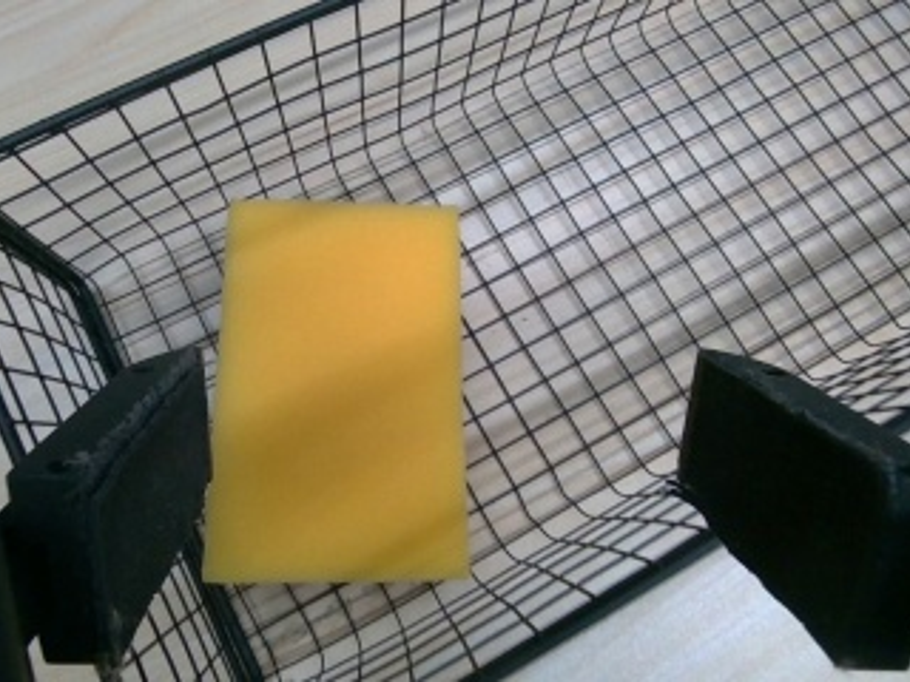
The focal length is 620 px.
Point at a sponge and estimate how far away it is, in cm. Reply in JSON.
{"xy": [336, 390], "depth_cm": 17.0}
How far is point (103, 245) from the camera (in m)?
0.211
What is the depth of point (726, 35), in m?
0.236
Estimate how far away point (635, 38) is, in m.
0.235
